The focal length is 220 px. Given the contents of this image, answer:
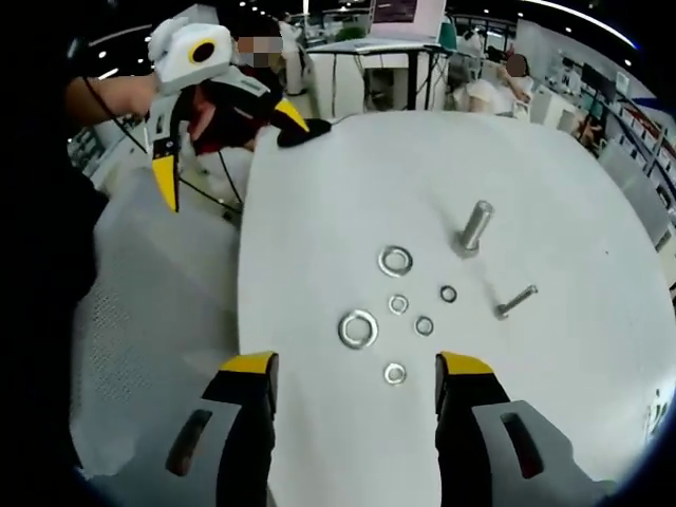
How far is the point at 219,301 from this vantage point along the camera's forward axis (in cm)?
21.8

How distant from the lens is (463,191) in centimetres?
27.2

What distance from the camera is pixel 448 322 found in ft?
0.601

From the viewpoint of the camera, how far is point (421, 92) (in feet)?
4.602

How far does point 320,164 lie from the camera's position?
326mm

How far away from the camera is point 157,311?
0.513 ft

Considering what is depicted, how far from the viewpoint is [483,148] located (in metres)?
0.339

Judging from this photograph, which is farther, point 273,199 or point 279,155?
point 279,155

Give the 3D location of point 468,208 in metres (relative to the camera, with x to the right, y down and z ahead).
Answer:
(0.159, -0.064, 0.255)

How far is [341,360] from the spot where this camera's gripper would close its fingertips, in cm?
5.7

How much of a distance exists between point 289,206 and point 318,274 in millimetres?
110

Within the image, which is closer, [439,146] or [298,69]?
[439,146]

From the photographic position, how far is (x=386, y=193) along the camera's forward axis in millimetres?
278

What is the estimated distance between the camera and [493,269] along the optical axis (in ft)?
0.674

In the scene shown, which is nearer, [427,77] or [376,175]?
[376,175]

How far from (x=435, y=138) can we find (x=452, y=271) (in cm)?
28.5

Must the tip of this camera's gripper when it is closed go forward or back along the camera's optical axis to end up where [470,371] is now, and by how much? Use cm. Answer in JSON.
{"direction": "back", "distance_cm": 4.9}

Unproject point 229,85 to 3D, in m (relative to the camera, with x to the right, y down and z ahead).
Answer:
(-0.119, -0.179, 0.156)

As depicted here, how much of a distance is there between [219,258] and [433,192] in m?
0.286

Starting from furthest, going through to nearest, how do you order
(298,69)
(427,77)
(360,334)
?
(298,69) > (427,77) > (360,334)

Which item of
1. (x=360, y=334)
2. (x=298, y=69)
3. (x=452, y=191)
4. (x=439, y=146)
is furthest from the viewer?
(x=298, y=69)

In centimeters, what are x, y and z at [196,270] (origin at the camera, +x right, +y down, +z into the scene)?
(-16.7, 1.4, 21.2)

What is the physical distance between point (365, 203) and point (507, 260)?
0.610 feet

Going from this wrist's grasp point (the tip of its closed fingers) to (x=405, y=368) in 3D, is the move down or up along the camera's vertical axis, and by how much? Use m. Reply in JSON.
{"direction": "down", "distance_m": 0.030}

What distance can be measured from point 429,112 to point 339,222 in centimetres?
40.9

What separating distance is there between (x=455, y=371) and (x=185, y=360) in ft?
0.752

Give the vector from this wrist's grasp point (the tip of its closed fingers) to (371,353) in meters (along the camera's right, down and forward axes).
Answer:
(0.018, 0.019, 0.052)
